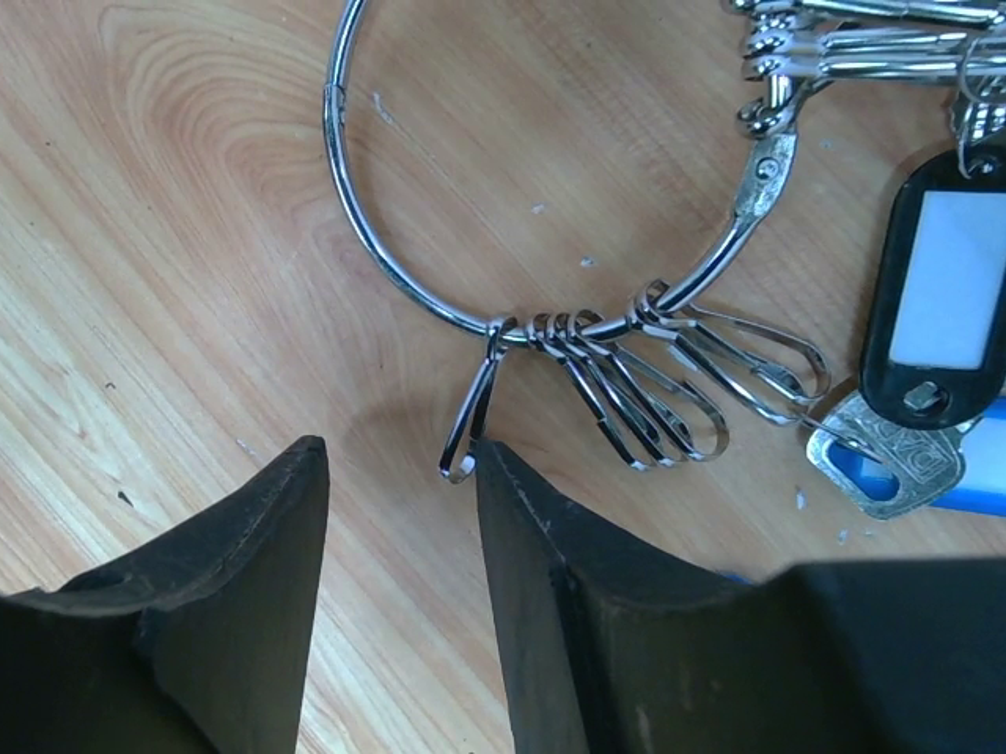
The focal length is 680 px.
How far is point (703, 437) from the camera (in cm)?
13.8
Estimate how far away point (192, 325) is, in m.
0.16
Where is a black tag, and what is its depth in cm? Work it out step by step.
Position in the image: (965, 236)
Edges: (925, 429), (985, 147)
Size in pixels = sqrt((985 - 925)**2 + (429 - 147)**2) = 288 px
Physical size ~ 4.9 cm
Depth = focal length * physical size / size in pixels = 680 * 4.9 / 288 = 11.6 cm
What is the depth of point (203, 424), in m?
0.17
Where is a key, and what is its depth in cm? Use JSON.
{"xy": [920, 456], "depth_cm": 12.4}
